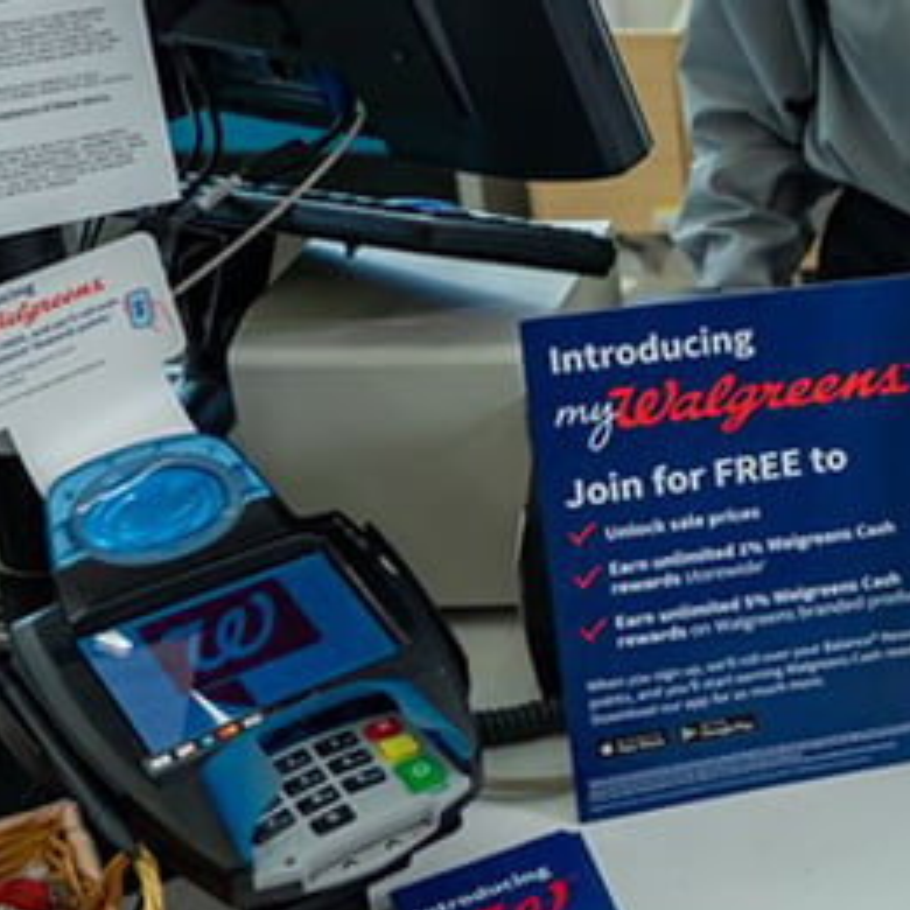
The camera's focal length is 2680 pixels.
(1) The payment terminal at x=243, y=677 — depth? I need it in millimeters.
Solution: 1021
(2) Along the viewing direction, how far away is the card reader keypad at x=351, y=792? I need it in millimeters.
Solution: 991
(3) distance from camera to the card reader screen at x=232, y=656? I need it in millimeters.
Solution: 1028
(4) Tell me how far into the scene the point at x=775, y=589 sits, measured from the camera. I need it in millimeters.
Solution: 1124
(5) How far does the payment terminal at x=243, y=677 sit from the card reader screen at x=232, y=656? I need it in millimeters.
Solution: 11
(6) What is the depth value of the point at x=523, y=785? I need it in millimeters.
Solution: 1136
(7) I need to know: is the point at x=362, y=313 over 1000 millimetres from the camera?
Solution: Yes.
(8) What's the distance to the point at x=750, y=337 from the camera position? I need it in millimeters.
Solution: 1107
